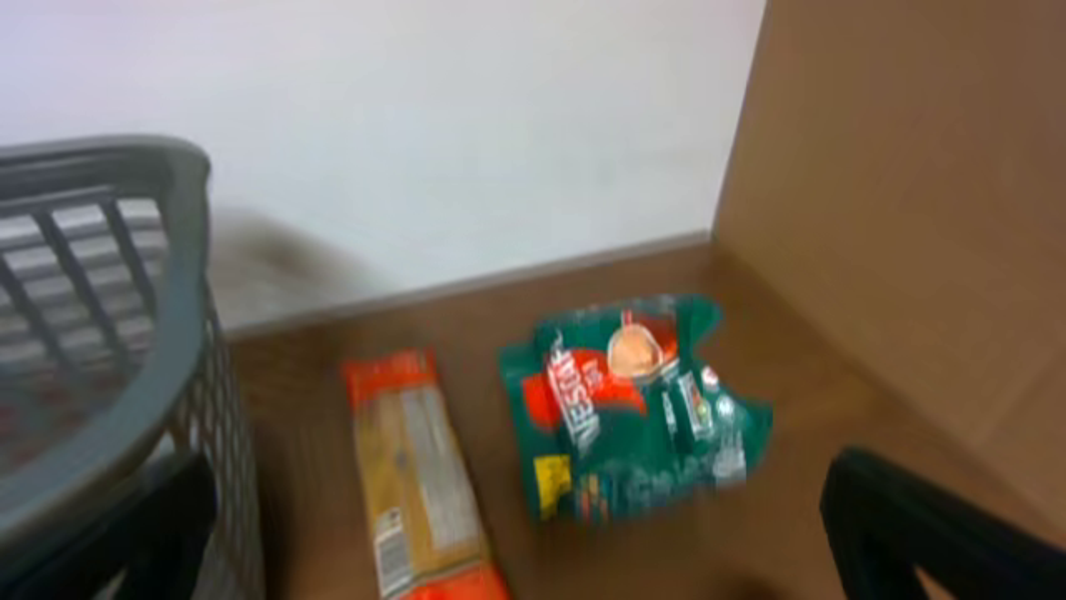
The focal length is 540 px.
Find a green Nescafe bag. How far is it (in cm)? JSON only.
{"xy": [638, 432], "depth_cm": 42.4}
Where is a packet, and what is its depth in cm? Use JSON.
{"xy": [430, 544], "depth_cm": 38.8}
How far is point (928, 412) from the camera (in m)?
0.526
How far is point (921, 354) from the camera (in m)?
0.525
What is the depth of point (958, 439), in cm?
50.3
